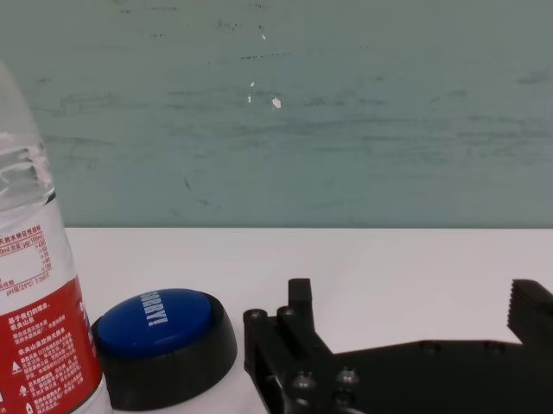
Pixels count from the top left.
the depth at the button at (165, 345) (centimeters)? approx. 27.6 centimeters
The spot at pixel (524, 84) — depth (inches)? approx. 16.6 inches
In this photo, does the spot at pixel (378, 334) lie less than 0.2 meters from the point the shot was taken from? no
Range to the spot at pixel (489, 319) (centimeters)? approx. 32.9 centimeters
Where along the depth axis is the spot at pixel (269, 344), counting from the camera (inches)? approx. 5.1 inches
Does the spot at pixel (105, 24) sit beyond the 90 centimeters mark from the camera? no
